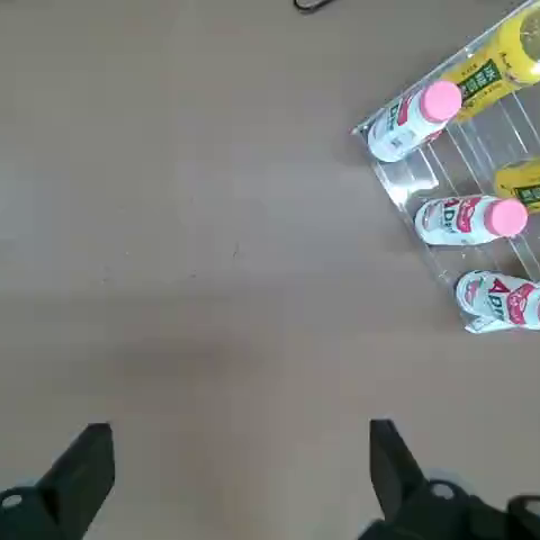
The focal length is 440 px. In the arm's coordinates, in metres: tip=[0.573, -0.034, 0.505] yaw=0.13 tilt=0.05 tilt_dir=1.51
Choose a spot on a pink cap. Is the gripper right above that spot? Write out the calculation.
Pink cap: pixel (441, 101)
Where the gripper would land: (261, 286)
Offset right in the picture ≈ 0.189 m
Offset up in the picture ≈ 0.207 m
Picture right, in the arm's axes = (cos(yaw), sin(yaw)) = (cos(0.13), sin(0.13)) = (0.992, 0.130)
Picture up, in the arm's axes = (-sin(yaw), cos(yaw)) = (-0.130, 0.992)
Move = offset right × picture right + offset up × picture up = 0.189 × (0.992, 0.130) + 0.207 × (-0.130, 0.992) = (0.161, 0.230) m
New position = tip + move = (0.573, -0.034) + (0.161, 0.230) = (0.734, 0.196) m
Distance to move = √(0.161² + 0.230²) = 0.281 m
Lined up (within 0.02 m)? 0.281 ≥ 0.02, so no
